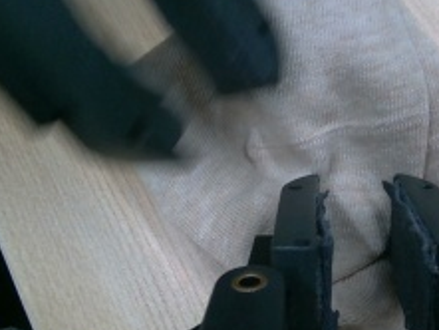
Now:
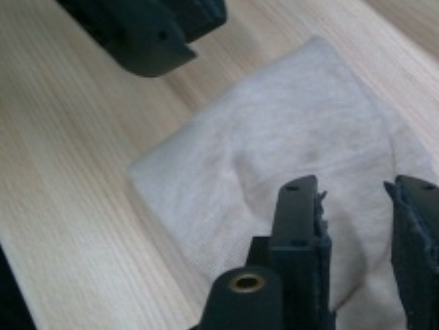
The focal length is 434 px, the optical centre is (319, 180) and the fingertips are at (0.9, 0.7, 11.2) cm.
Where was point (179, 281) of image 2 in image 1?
[184, 262]
